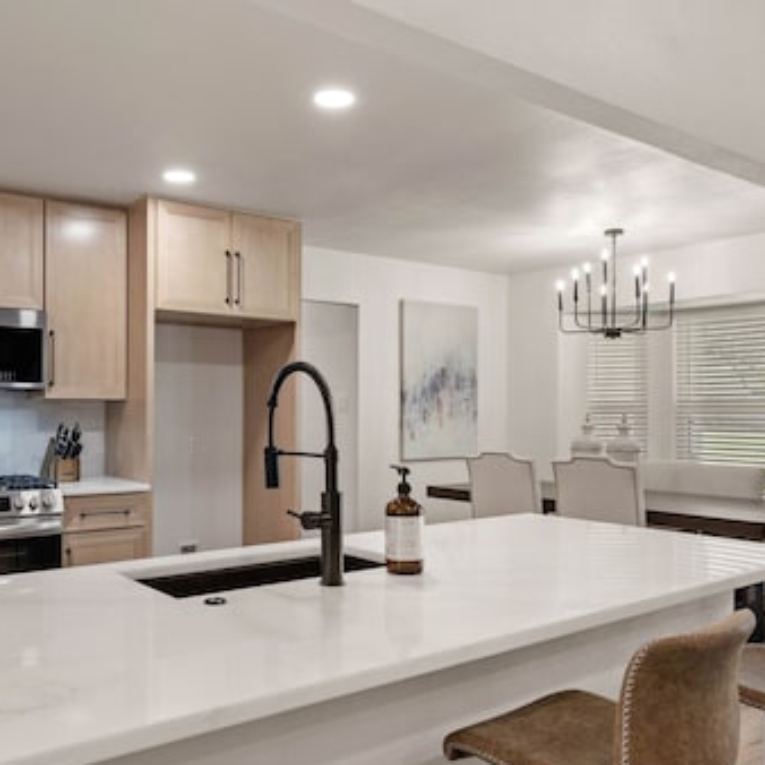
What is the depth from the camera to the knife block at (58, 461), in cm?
410.2
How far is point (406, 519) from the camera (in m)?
1.855
